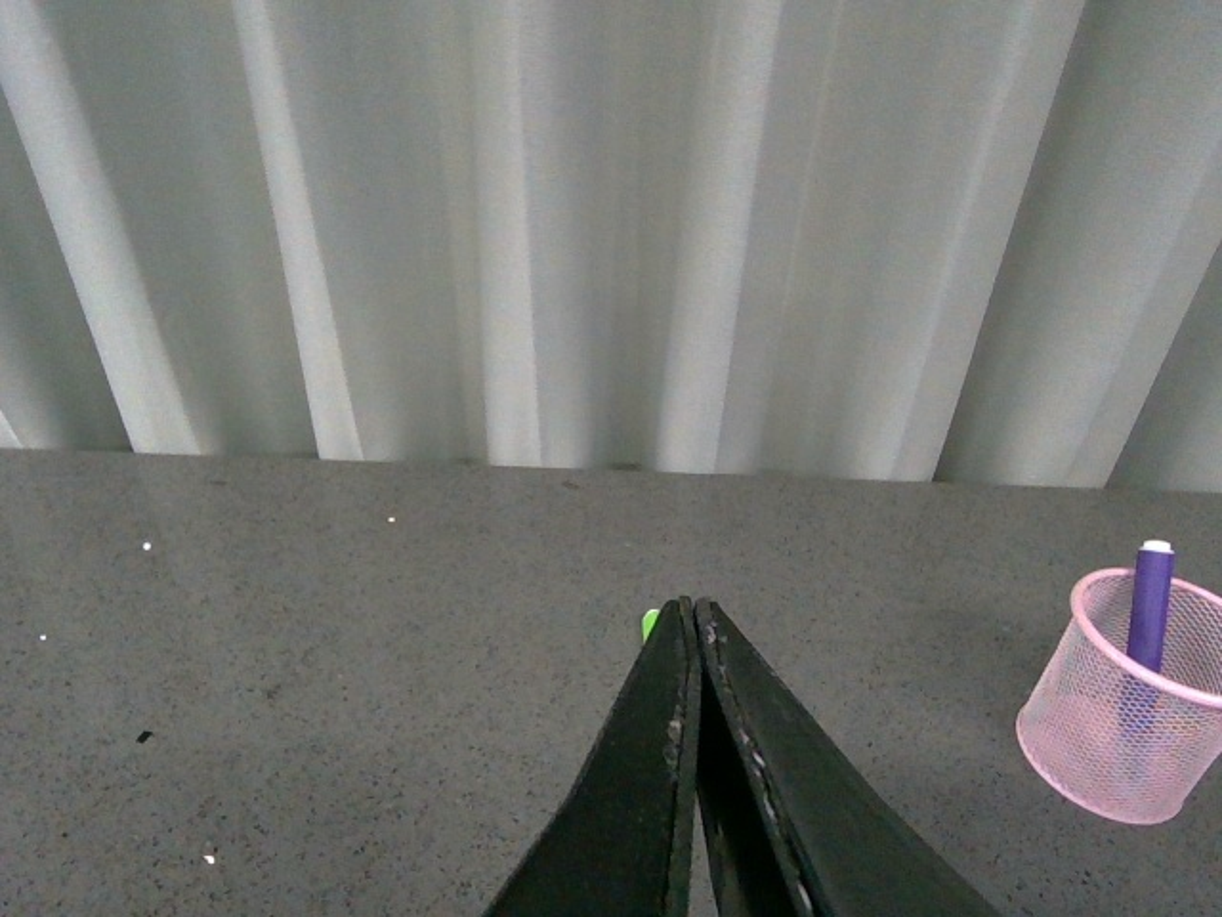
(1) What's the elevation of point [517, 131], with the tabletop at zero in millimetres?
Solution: 269 millimeters
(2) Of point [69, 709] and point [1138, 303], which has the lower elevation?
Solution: point [69, 709]
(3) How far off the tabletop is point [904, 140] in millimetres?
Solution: 272 millimeters
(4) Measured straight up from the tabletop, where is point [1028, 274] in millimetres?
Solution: 180 millimeters
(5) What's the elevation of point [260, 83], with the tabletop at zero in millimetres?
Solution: 291 millimeters
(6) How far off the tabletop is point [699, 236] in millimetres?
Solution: 203 millimeters
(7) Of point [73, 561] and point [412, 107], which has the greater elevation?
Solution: point [412, 107]
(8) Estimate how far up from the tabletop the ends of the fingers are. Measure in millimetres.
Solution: 265 millimeters
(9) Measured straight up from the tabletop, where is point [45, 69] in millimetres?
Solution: 292 millimeters
